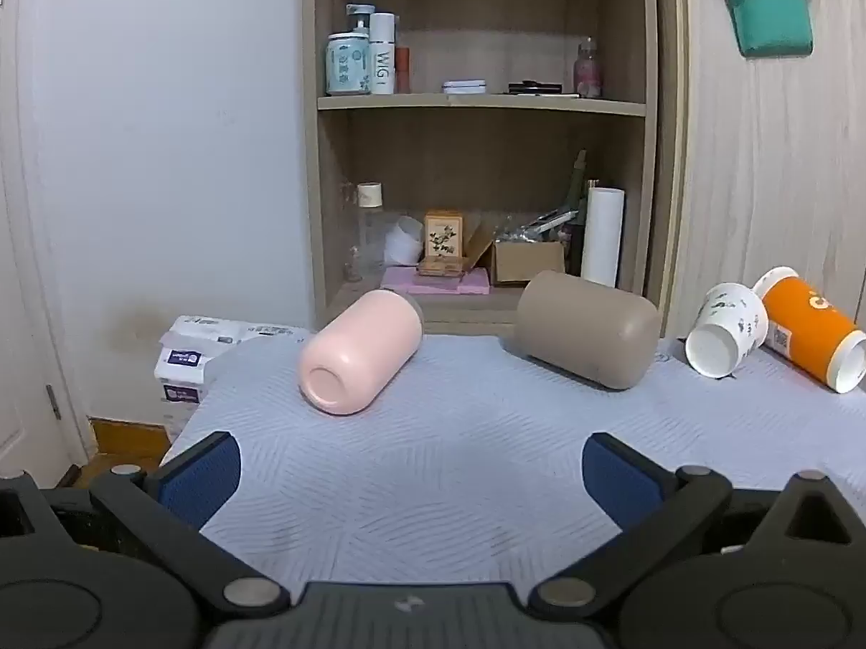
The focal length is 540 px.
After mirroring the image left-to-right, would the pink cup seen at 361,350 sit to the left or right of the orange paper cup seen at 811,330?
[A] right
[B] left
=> A
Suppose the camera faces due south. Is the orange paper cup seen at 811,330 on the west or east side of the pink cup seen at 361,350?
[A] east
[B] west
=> B
